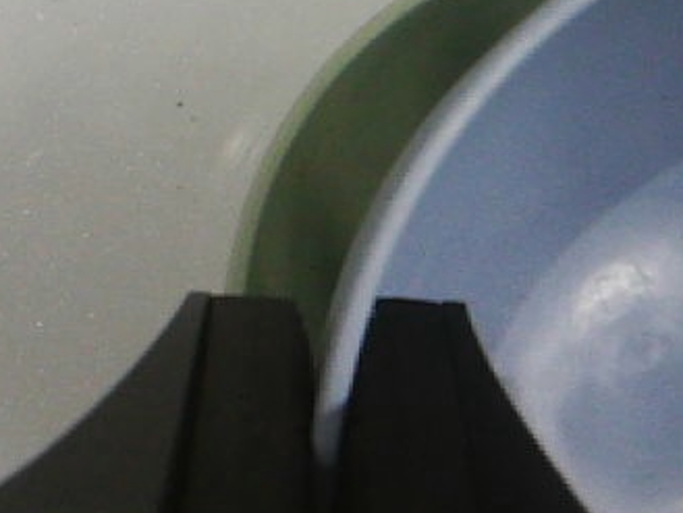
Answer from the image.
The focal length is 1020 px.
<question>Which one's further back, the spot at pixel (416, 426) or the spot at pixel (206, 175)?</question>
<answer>The spot at pixel (206, 175) is the farther one.</answer>
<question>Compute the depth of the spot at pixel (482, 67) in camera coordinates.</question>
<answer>The depth is 12.2 cm.</answer>
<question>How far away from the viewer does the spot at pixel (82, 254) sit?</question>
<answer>Looks like 21.7 cm.</answer>
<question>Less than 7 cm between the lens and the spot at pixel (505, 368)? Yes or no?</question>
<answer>no</answer>
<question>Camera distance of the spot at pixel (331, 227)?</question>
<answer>I'd say 19.2 cm.</answer>
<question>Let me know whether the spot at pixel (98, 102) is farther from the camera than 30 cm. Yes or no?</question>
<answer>no</answer>
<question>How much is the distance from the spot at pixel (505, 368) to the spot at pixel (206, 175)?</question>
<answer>It's about 8.8 cm.</answer>
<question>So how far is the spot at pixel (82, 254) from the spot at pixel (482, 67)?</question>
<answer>roughly 12.1 cm</answer>
